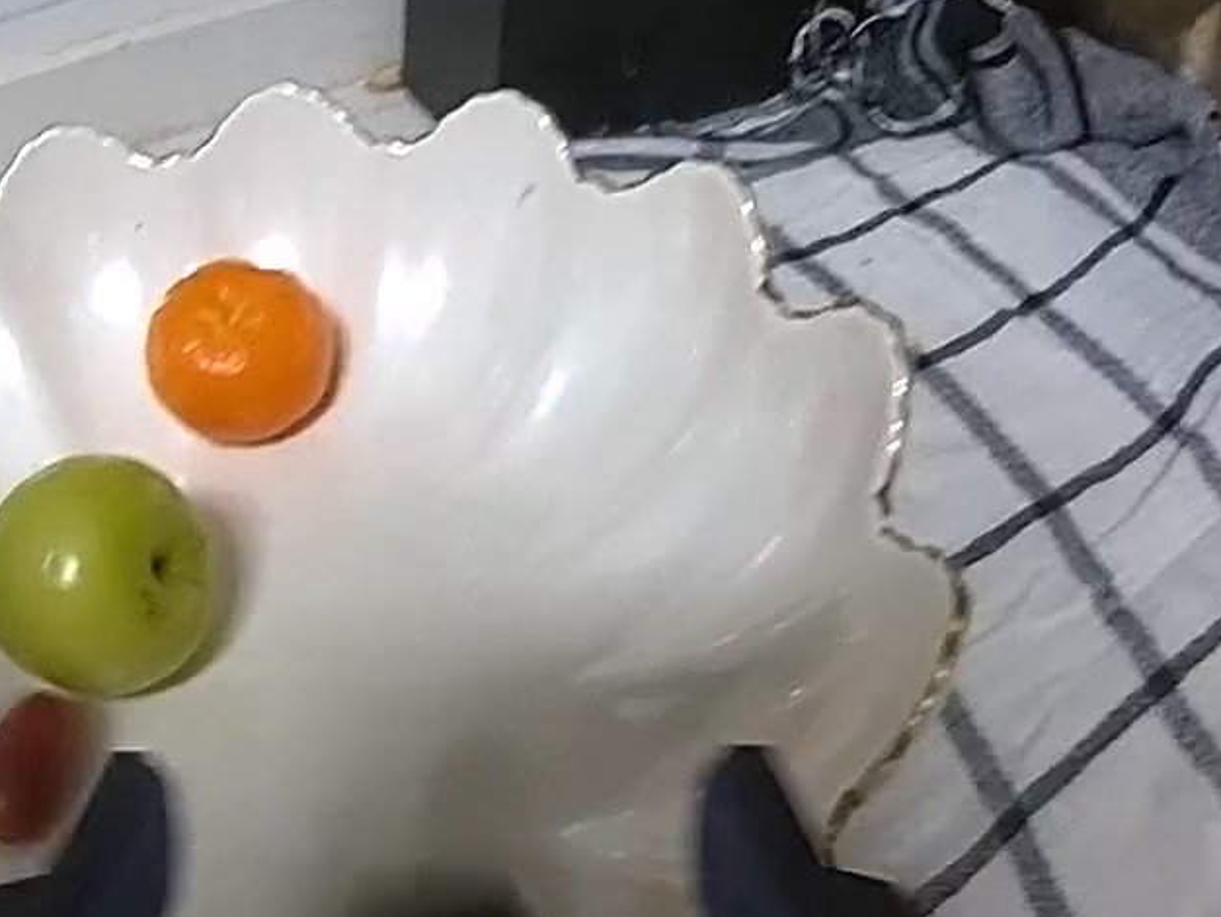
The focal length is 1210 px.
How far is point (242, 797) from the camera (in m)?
0.231
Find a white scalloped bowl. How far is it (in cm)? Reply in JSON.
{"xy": [572, 547], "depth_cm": 26.3}
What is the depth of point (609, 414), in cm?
27.1
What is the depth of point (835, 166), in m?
0.386
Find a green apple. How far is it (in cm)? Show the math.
Pixel: (96, 557)
Opposite edges: (94, 455), (94, 695)
Apparent span = 695 - 455 = 240 px
Actual span ≈ 4.8 cm
Depth = focal length × actual span / apparent span = 1210 × 4.8 / 240 = 24.2 cm
